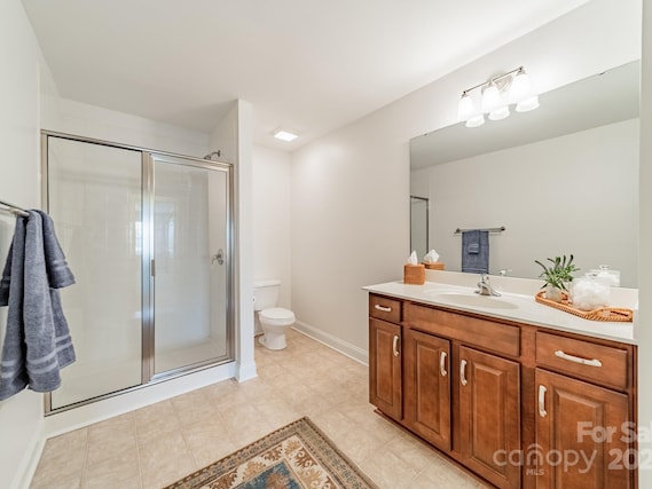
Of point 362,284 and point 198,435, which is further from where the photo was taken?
point 362,284

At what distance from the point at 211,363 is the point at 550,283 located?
254cm

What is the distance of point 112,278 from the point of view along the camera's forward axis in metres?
2.46

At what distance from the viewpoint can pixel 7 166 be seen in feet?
3.86

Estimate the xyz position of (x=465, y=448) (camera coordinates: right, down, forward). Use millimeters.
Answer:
(706, 1028, 1299)

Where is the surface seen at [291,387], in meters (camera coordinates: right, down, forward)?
(-0.28, 1.19, 2.16)

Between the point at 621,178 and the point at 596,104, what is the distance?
415mm

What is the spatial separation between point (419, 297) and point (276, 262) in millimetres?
2349

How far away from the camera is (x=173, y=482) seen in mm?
1312

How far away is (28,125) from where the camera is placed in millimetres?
1463

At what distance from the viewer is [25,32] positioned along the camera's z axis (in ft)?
4.72

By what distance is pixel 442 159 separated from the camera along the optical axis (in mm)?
1999

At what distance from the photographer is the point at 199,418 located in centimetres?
180

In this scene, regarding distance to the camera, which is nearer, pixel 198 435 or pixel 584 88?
pixel 584 88

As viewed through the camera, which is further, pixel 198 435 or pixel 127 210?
pixel 127 210

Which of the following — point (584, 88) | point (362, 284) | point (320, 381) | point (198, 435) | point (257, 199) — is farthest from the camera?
point (257, 199)

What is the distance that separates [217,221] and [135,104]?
49.2 inches

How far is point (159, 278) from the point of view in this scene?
2598mm

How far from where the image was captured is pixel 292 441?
61.8 inches

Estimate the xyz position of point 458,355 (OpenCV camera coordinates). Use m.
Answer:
(0.69, 0.57, 1.33)

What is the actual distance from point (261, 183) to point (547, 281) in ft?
9.84

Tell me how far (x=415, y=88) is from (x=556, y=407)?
2.23 m

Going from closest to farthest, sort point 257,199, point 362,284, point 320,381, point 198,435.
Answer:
1. point 198,435
2. point 320,381
3. point 362,284
4. point 257,199
